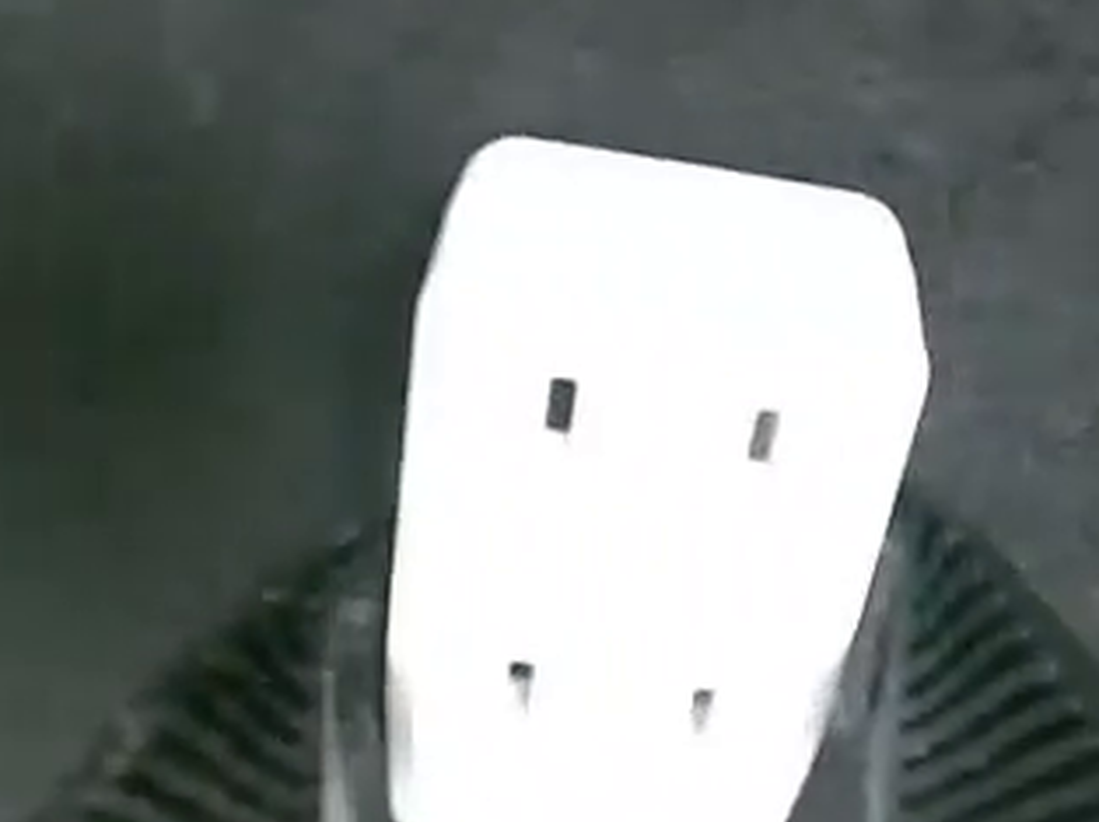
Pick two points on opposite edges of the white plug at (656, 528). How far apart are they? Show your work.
True span: about 3.1 cm
Endpoints: (399, 485), (872, 564)
Apparent span = sqrt((872 - 399)^2 + (564 - 485)^2) = 480 px
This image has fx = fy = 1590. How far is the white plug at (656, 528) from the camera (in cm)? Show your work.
Distance = focal length * true span / apparent span = 1590 * 3.1 / 480 = 10.3 cm
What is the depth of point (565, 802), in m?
0.11
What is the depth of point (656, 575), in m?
0.10
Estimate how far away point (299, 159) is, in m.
0.11
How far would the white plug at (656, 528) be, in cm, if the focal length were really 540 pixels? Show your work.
Distance = focal length * true span / apparent span = 540 * 3.1 / 480 = 3.5 cm
